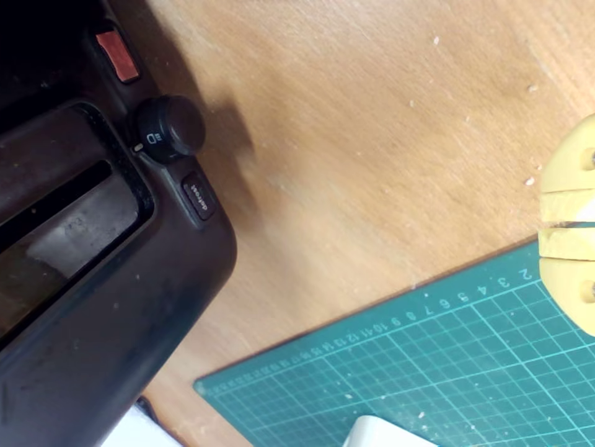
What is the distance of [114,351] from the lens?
0.236 m

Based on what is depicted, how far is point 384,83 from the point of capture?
27.6cm

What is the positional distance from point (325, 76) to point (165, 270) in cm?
15.5

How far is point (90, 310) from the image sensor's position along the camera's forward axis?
8.90 inches

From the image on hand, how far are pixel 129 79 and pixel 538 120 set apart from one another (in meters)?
0.234

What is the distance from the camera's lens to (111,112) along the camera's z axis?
10.24 inches

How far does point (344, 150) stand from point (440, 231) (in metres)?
0.085

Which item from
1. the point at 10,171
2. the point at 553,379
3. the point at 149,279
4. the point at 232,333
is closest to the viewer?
the point at 10,171

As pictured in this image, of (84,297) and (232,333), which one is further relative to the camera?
(232,333)

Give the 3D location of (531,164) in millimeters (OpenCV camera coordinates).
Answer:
(135, -34, 268)

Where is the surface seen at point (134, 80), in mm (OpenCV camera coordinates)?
(-99, -86, 277)

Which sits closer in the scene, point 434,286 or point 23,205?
point 23,205

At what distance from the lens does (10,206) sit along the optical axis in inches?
8.11

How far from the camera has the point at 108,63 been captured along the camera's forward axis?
0.262 m

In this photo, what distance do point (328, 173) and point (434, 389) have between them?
0.207m

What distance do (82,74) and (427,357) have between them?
0.315 metres

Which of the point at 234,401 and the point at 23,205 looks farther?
the point at 234,401

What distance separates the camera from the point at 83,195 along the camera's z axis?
23.8 centimetres

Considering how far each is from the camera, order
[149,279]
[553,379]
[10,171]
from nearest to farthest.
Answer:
1. [10,171]
2. [149,279]
3. [553,379]

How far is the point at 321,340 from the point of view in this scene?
1.344 ft

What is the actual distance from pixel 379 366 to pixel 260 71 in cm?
26.1

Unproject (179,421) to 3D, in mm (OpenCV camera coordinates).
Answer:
(-158, 266, 603)

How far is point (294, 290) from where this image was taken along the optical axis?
39.5cm
